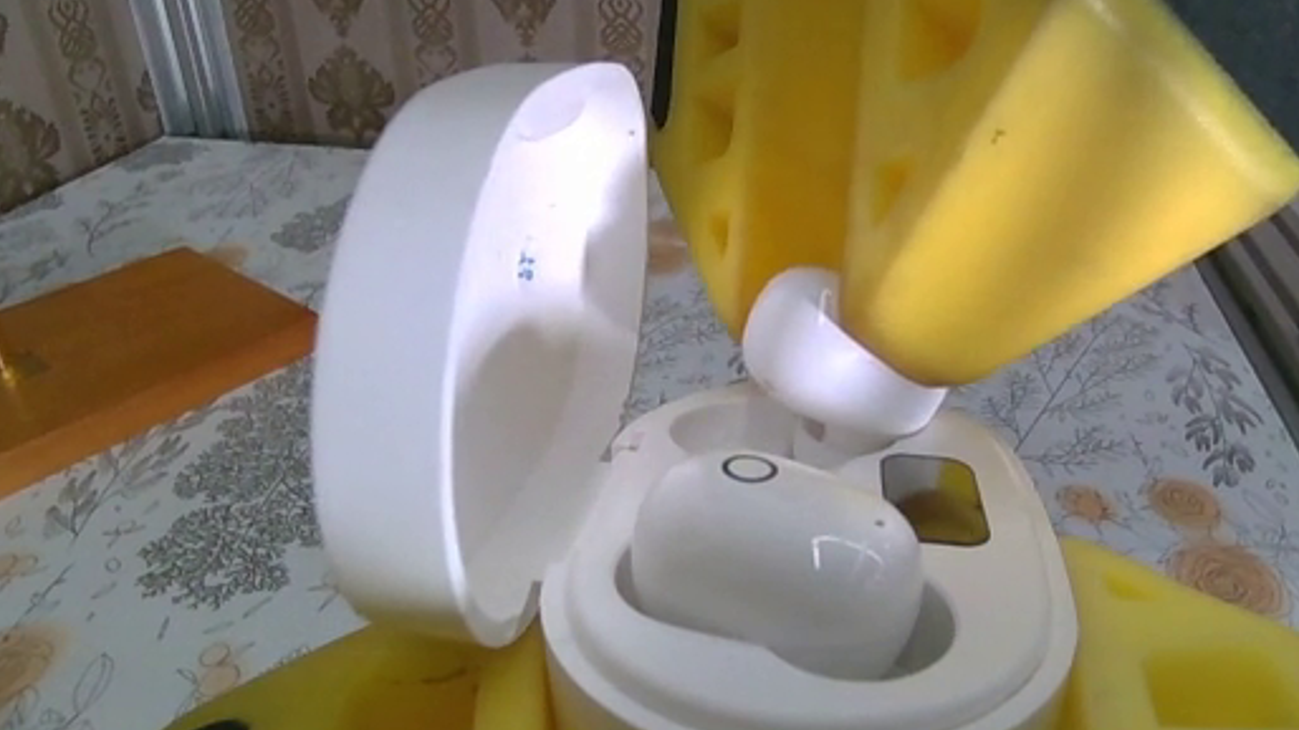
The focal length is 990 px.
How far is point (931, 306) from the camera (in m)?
0.08
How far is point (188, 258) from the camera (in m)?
0.50
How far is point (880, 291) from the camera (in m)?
0.08
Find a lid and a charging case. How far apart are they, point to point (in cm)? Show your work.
Lid: pixel (425, 539), depth ≈ 5.4 cm
Charging case: pixel (481, 481), depth ≈ 7.0 cm
Offset in the image plane ≈ 0.2 cm
Depth offset = 7.0 − 5.4 = 1.6 cm
Distance = √(offset in the image plane² + depth offset²) = √(0.2² + 1.6²) = 1.6 cm
